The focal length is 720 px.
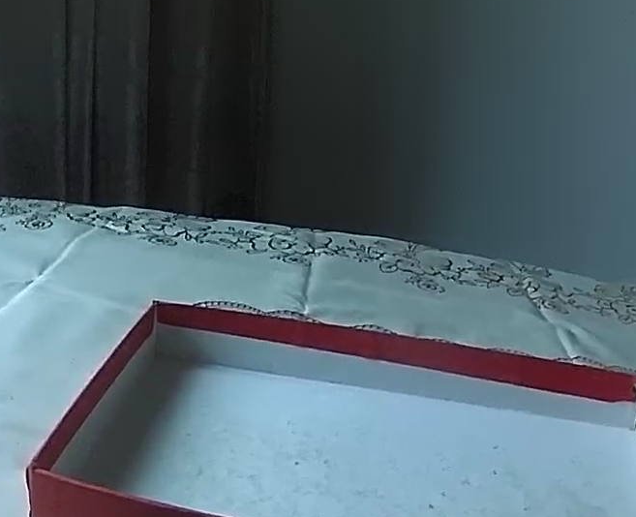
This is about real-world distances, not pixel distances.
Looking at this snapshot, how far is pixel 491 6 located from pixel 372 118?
0.316 m

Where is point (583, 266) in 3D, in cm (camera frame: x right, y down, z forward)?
(48.1, 0.3, 123.8)

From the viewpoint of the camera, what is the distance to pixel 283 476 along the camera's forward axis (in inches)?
12.68

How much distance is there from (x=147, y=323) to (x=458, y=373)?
0.602 ft

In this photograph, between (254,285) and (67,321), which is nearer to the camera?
(67,321)

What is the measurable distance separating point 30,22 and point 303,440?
0.747 meters

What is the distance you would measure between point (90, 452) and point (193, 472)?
0.158 feet

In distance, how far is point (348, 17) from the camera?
1.327 metres

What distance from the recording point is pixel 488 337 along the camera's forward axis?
539 mm

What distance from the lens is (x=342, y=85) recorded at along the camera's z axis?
4.470 feet

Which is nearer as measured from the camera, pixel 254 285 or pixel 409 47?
pixel 254 285

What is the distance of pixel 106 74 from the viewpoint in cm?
102.2

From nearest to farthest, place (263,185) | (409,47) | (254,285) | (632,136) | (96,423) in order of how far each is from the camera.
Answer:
(96,423) < (254,285) < (632,136) < (409,47) < (263,185)

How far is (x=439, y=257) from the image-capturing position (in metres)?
0.716

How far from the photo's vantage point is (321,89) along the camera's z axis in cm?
138.3

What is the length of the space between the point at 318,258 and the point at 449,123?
0.732 m

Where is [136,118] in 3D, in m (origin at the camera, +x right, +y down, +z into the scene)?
(-0.272, -0.220, 1.077)

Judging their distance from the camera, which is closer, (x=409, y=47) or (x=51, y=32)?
(x=51, y=32)

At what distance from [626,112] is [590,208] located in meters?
0.180

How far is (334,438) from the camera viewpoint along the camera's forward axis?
1.190 feet

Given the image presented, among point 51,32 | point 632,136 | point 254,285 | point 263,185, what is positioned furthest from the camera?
point 263,185

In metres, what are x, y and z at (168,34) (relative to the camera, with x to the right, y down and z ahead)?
(-0.246, -0.401, 1.222)

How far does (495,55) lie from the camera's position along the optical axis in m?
1.229
